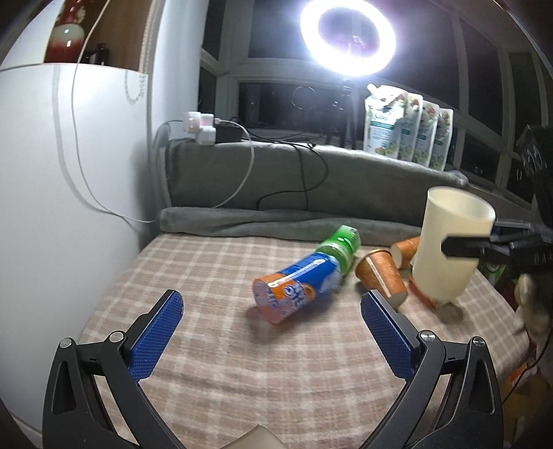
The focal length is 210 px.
larger camera distance the spot at (176,296) or the spot at (335,55) = spot at (335,55)
farther target (the spot at (338,95), the spot at (370,248)) = spot at (338,95)
deeper object, the spot at (261,125) vs the spot at (166,369) = spot at (261,125)
the spot at (310,105) depth estimate (millimetres) = 1034
